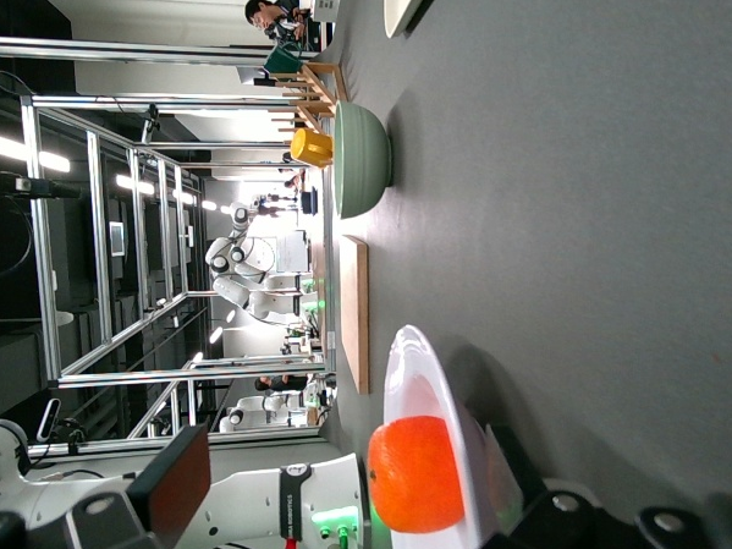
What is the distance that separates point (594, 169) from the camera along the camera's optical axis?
163 millimetres

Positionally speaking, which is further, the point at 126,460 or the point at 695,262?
the point at 126,460

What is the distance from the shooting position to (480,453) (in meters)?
0.208

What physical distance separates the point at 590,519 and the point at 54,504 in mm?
916

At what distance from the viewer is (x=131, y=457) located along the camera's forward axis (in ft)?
4.484

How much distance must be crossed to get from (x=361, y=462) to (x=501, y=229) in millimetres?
714

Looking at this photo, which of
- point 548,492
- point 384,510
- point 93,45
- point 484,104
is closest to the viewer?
point 548,492

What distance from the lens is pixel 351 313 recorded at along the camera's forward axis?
2.662 ft

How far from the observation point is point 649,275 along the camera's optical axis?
138 millimetres

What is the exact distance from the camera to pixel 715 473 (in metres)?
0.117

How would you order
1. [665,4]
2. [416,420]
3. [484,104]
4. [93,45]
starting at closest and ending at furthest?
1. [665,4]
2. [484,104]
3. [416,420]
4. [93,45]

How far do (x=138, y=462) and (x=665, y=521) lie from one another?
1.508m

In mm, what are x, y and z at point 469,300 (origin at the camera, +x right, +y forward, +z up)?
(63, 287, -16)

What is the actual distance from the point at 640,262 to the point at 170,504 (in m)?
0.150

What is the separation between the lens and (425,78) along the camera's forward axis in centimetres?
37.4

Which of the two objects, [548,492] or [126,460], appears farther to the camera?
[126,460]

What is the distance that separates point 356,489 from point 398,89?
2.140 feet

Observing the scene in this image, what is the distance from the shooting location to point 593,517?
99 millimetres

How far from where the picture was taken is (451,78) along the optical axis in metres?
0.313

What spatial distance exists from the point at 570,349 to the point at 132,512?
0.152 meters

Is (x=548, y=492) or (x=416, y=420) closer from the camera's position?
(x=548, y=492)

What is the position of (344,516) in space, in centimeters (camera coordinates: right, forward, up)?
(-3.7, 78.8, -40.5)

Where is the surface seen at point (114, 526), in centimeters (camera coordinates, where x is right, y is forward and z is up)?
(-5.2, 9.8, -5.2)
